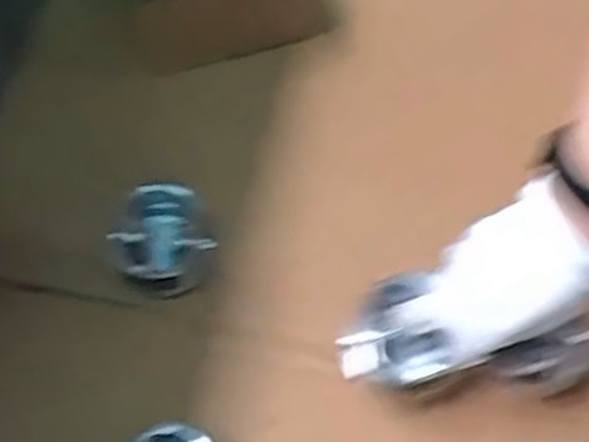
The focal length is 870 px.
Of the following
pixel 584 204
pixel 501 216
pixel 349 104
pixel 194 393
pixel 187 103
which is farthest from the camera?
pixel 349 104

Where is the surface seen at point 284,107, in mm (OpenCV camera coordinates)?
(-9, -105, 807)

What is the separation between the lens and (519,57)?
911 mm

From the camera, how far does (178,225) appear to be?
26.57 inches

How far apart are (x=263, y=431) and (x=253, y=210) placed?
261mm

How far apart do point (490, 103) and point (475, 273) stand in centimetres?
41.8

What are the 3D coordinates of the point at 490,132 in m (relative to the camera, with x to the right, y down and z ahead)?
(0.205, -0.093, 0.917)

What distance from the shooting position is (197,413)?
603mm

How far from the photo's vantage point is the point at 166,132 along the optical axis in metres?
0.749

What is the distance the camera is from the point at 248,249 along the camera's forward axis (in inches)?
31.72

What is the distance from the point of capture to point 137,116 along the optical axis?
73.2 centimetres

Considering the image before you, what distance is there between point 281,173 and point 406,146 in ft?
0.481

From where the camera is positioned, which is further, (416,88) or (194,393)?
(416,88)

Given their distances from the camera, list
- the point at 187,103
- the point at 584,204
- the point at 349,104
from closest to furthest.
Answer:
the point at 584,204
the point at 187,103
the point at 349,104

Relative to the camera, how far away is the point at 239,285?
29.74 inches

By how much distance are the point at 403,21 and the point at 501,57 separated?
0.396ft

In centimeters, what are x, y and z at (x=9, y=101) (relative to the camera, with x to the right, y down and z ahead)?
(-22.4, -9.4, 68.1)

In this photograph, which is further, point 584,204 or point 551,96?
point 551,96

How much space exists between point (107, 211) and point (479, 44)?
42.6cm

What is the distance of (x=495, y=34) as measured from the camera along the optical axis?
89.5cm

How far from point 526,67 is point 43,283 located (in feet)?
1.793

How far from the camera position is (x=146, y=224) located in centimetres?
66.6

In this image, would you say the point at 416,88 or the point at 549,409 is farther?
the point at 416,88
